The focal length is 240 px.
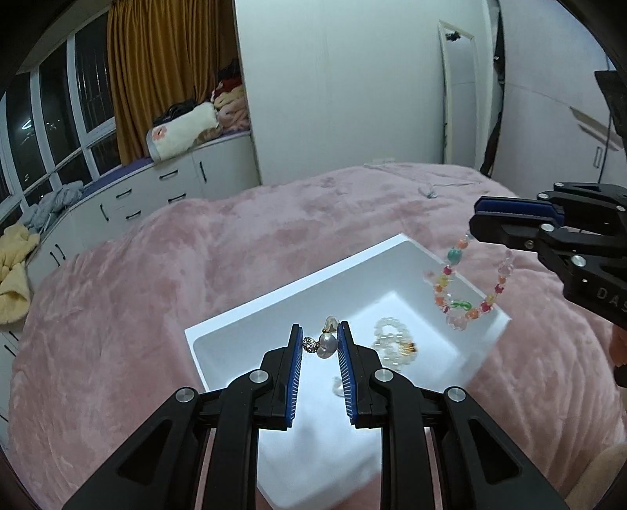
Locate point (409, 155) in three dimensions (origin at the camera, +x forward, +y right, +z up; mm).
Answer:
(1295, 580, 713)

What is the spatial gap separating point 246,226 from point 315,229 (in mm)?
145

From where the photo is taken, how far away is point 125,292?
1.021ft

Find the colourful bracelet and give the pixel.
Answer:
(466, 283)

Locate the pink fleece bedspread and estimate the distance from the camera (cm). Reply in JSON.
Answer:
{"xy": [274, 235], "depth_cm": 44.9}

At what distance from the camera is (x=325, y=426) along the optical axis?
22.2cm

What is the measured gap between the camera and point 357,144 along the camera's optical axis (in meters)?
1.150

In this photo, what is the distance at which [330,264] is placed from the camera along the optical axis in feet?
1.321

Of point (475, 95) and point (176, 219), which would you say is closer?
point (176, 219)

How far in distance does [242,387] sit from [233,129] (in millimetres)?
1493

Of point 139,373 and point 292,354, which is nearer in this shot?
point 292,354

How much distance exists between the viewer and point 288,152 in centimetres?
105.1

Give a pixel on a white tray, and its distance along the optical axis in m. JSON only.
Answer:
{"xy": [412, 255], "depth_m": 0.306}

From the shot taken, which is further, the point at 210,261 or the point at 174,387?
the point at 210,261

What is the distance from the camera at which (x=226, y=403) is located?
63 millimetres

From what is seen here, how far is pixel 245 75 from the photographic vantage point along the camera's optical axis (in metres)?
0.741

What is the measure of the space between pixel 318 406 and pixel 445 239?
383mm

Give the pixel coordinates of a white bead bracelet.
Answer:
(392, 339)

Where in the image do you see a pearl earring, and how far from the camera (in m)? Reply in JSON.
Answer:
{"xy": [327, 341], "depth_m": 0.114}

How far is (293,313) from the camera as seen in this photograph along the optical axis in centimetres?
24.5

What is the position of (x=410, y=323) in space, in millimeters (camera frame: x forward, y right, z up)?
(320, 135, -74)

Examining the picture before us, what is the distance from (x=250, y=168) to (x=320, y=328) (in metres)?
1.307
